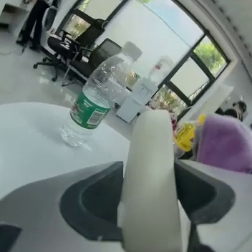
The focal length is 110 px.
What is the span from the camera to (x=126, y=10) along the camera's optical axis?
58.51 inches

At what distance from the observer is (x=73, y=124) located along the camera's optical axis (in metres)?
0.209

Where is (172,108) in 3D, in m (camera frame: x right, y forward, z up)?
(1.115, 2.427, 0.411)

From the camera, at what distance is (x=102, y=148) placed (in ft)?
0.938

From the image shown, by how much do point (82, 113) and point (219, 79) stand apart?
2.873 meters

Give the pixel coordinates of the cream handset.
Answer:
[149,196]

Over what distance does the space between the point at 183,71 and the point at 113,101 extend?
2498 mm

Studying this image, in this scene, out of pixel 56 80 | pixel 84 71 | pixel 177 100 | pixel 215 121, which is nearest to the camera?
pixel 215 121

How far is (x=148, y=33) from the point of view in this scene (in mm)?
1689

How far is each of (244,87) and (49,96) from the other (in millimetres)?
3991

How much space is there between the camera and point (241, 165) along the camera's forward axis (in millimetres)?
92

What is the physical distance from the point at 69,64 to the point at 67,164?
156.3cm

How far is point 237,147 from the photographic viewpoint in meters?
0.100

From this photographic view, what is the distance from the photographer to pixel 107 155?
0.279 metres

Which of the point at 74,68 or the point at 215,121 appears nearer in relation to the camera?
the point at 215,121

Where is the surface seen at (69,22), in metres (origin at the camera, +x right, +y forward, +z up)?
(-1.467, 1.747, 2.287)

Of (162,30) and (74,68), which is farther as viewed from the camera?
(162,30)

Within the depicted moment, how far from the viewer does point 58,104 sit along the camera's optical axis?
1263 mm
